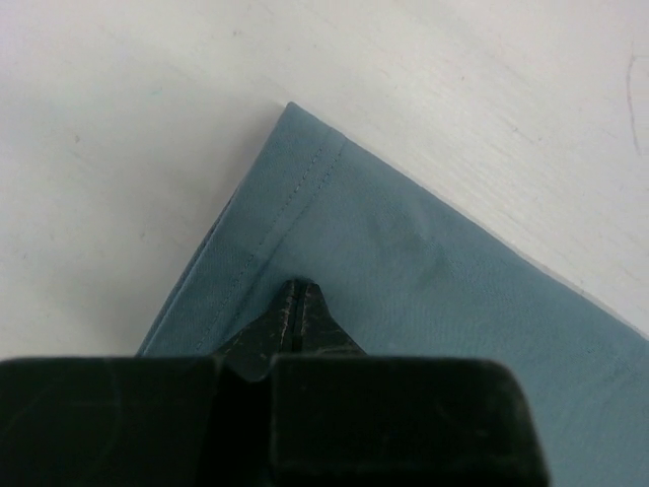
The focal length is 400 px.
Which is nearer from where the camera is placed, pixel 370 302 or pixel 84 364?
pixel 84 364

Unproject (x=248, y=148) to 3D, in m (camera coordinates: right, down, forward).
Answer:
(-0.025, -0.037, 0.148)

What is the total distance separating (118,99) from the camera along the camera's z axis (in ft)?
0.466

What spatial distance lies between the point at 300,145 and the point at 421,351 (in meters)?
0.093

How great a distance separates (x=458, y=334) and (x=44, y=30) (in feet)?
0.622

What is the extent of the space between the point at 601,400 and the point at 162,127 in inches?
8.20

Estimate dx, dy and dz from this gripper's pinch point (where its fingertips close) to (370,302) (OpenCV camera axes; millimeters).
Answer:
(26, 5, 5)

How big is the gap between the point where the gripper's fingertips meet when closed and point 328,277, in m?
0.011

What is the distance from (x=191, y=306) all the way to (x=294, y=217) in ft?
0.167

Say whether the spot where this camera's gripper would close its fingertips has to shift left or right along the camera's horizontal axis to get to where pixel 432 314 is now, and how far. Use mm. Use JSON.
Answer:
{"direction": "right", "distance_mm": 51}

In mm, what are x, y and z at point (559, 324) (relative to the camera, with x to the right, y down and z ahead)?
(100, 32, 163)

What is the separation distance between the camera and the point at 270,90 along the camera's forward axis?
0.483ft

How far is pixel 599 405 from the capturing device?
0.547 ft

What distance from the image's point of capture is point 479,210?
158 millimetres

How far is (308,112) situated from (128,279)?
91mm

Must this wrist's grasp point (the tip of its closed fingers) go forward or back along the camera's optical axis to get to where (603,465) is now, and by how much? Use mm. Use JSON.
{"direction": "forward", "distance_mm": 19}

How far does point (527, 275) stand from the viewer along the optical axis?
0.161 metres

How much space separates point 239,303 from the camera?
0.489 ft

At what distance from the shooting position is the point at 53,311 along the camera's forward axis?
144 mm

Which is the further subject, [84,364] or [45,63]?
[45,63]

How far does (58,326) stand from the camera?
0.473 feet

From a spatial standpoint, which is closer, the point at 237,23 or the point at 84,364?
the point at 84,364

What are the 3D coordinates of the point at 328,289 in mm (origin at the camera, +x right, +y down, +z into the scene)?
(4, 16, 153)

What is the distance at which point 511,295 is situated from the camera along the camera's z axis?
0.160 metres

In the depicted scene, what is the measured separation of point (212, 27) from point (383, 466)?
15.5 centimetres
